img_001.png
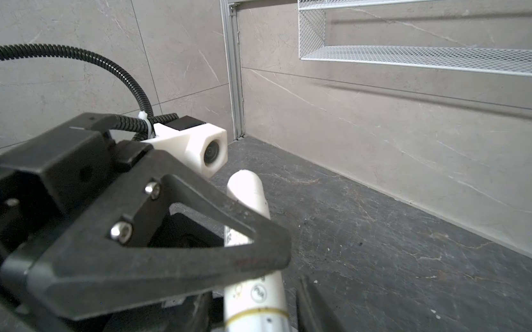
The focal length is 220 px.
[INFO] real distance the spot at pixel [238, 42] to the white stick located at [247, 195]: 734 mm
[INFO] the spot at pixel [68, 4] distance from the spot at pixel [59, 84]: 158 mm
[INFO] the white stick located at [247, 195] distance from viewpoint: 120 mm
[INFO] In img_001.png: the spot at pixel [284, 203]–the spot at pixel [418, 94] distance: 354 mm
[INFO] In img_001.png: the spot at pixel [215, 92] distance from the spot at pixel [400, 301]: 717 mm
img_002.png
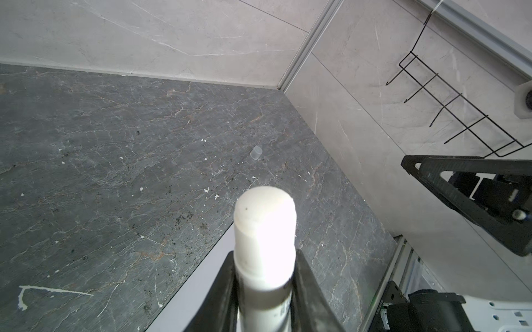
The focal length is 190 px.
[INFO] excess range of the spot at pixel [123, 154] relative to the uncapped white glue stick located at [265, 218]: 281 mm
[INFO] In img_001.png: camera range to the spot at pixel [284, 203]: 526 mm
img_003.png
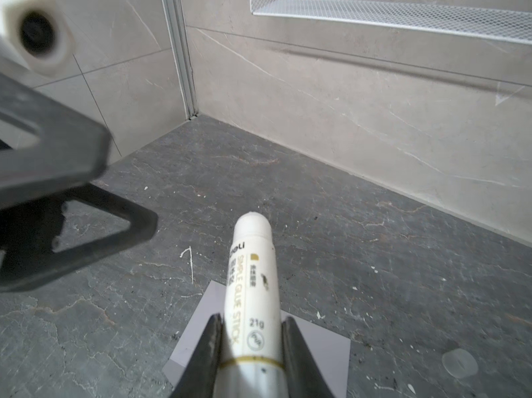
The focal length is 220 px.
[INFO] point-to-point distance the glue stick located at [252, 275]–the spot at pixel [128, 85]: 710 mm
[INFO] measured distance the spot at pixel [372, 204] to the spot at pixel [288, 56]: 369 mm
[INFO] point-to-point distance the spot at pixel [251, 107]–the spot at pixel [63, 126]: 644 mm
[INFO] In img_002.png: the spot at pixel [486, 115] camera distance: 464 mm
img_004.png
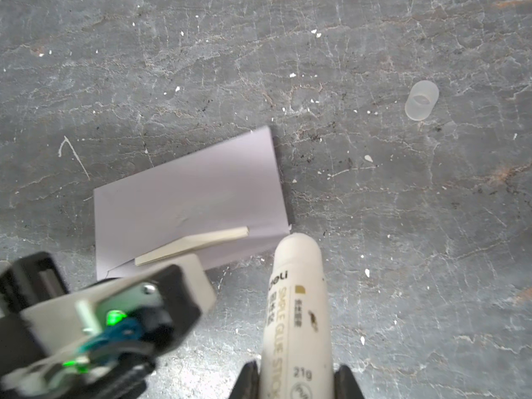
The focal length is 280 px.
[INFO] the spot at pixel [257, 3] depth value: 353 mm
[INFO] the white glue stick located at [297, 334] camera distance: 90 mm
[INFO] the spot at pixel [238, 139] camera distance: 320 mm
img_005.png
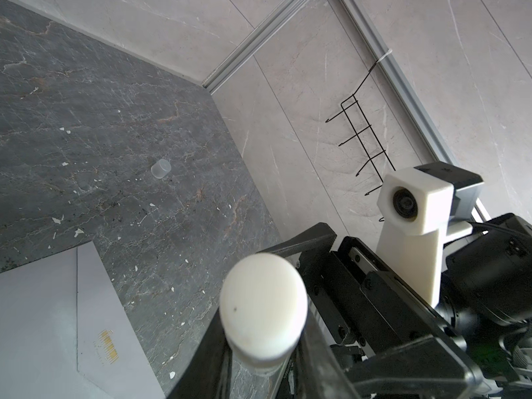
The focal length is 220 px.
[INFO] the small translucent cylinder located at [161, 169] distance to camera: 394 mm
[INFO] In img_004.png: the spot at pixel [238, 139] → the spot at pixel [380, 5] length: 208 mm
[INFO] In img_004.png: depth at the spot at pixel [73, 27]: 427 mm
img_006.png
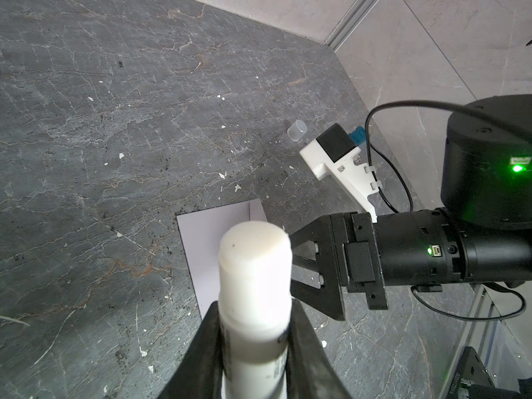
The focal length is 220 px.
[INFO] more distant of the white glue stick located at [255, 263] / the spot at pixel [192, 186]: the spot at pixel [192, 186]
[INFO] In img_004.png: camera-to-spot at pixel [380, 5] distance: 308 mm
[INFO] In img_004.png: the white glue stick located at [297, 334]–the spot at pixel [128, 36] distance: 426 mm
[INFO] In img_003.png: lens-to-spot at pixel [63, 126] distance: 60 mm
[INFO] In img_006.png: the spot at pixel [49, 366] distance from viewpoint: 150 mm
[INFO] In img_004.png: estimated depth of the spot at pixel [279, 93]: 318 mm
